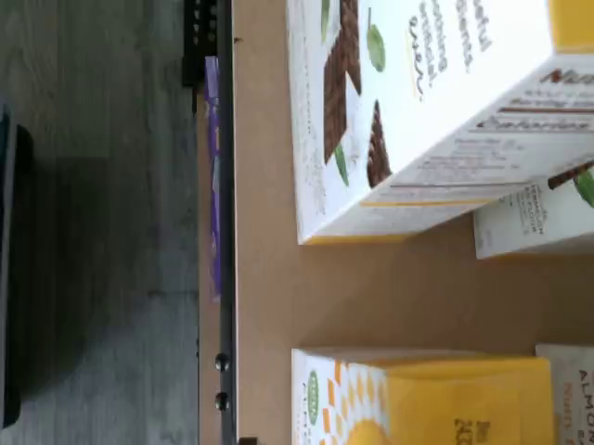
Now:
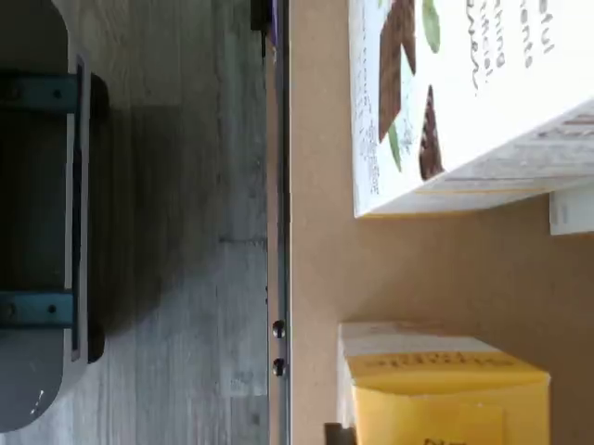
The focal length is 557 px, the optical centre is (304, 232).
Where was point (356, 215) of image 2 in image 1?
[301, 241]
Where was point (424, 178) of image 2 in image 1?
[372, 185]
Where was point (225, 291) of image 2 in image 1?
[153, 347]
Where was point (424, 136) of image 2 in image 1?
[371, 147]
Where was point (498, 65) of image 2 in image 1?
[441, 69]
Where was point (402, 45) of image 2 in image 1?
[347, 73]
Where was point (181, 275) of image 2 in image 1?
[106, 332]
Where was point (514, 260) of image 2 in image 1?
[446, 283]
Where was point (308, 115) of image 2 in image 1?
[252, 148]
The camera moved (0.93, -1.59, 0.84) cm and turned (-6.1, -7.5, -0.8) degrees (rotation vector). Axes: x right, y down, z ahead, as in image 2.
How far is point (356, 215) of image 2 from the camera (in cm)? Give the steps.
Same point in image 1: (301, 241)
Lens distortion: small
Without the rotation = (301, 241) rotated by (6.1, 7.5, 0.8) degrees = (375, 182)
Shift in y = 182 - 215 = -33 px
Pixels from centre = 182 - 232 = -50 px
Depth = (focal length × move down - pixels from centre × move ahead) / shift = (557 × (-1.59) - (-50) × 0.84) / (-33) = (-885.63 - (-42)) / (-33) = -843.63 / (-33) = 25.6 cm
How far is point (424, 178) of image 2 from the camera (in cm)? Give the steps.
Same point in image 1: (372, 185)
Lens distortion: small
Without the rotation = (372, 185) rotated by (6.1, 7.5, 0.8) degrees = (450, 124)
Shift in y = 124 - 178 = -54 px
Pixels from centre = 124 - 232 = -108 px
Depth = (focal length × move down - pixels from centre × move ahead) / shift = (557 × (-1.59) - (-108) × 0.84) / (-54) = (-885.63 - (-90.72)) / (-54) = -794.91 / (-54) = 14.7 cm
